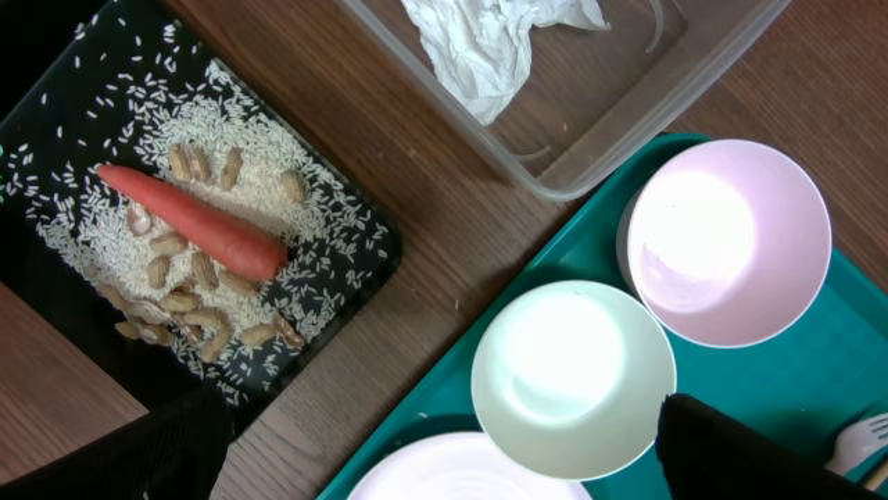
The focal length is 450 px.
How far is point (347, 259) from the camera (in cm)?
30.0
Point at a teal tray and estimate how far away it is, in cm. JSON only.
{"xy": [797, 384], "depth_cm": 30.8}
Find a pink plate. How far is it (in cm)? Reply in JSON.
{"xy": [451, 467], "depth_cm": 30.6}
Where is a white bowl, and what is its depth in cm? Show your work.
Location: (575, 360)
Edge pixels: (534, 470), (610, 288)
Span in pixels = sqrt((610 - 534)^2 + (470 - 288)^2) = 197 px
Physical span: about 11.7 cm
Distance from the camera = focal length * physical span / span in pixels = 450 * 11.7 / 197 = 26.7 cm
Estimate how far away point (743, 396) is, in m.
0.308
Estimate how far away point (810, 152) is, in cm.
30.1
